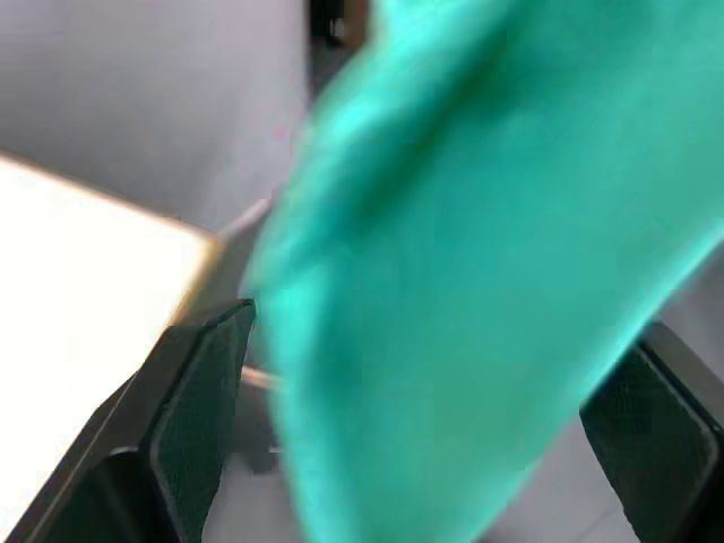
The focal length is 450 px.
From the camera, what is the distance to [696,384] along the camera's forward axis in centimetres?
6.5

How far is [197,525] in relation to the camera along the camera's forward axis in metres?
0.072

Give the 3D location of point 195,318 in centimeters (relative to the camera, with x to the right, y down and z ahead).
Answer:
(-3.2, 0.9, 8.8)

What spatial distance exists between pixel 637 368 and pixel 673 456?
1.4 centimetres

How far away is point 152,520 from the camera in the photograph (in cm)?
6.4

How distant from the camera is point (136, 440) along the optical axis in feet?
0.197

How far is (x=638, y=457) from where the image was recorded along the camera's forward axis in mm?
74

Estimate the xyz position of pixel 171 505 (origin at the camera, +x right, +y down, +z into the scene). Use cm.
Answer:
(-2.7, 3.4, 6.3)

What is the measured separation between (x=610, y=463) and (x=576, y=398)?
1.5cm

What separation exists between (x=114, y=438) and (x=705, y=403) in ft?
0.272

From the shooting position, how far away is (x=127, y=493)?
61 mm

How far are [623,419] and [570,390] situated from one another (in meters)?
0.011

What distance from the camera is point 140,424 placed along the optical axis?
6.2cm

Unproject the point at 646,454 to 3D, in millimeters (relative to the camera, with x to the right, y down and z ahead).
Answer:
(48, 30, 73)

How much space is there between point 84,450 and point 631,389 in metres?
0.085

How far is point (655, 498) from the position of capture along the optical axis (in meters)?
0.071

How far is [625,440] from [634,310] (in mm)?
23

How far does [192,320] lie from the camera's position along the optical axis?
0.086 metres
